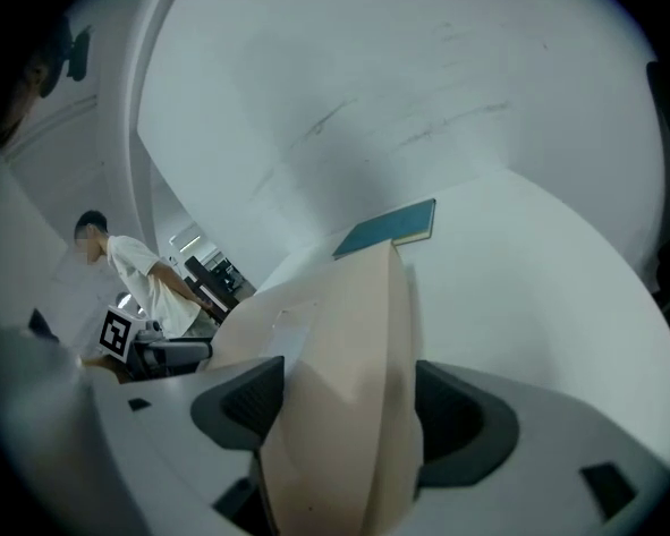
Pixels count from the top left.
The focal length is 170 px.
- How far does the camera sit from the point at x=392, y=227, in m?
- Around 0.329 m
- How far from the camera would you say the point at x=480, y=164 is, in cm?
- Around 28.2 cm
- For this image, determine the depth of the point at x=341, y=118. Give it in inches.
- Around 13.6 in
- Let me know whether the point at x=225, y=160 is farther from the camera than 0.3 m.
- Yes
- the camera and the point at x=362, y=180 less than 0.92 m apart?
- Yes
